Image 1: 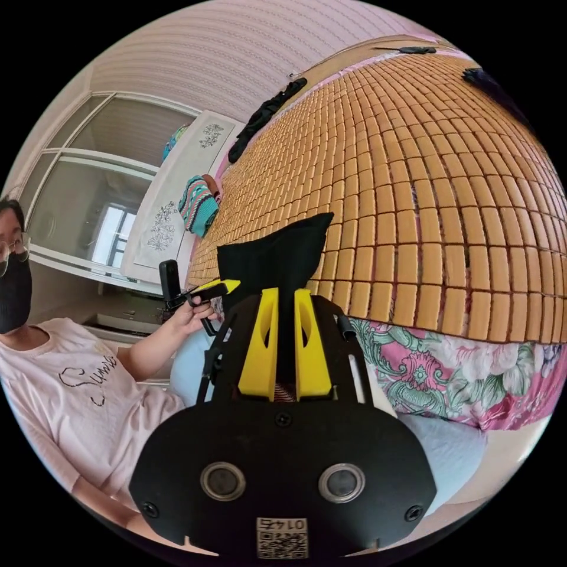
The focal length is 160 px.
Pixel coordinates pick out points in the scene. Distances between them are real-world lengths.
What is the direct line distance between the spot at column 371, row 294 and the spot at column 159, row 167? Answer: approx. 151.4 cm
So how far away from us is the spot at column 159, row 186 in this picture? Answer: approx. 83.8 cm
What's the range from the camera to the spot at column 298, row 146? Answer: approx. 30.7 cm
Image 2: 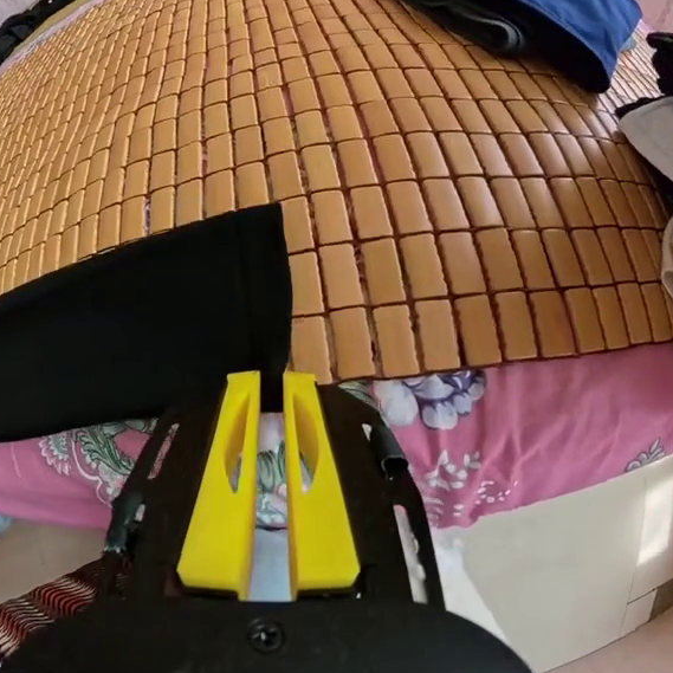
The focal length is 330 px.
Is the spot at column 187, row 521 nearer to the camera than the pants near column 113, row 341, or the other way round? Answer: the spot at column 187, row 521
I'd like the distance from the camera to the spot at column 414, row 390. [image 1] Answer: approx. 10.4 cm
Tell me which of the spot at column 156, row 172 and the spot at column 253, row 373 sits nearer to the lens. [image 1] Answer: the spot at column 253, row 373
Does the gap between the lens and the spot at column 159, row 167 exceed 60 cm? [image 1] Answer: yes
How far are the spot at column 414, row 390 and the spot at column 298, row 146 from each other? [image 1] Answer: approx. 48.4 cm
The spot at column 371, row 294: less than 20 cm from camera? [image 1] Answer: yes
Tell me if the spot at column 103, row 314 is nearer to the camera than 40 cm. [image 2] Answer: yes
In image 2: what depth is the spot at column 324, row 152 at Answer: approx. 18.8 cm
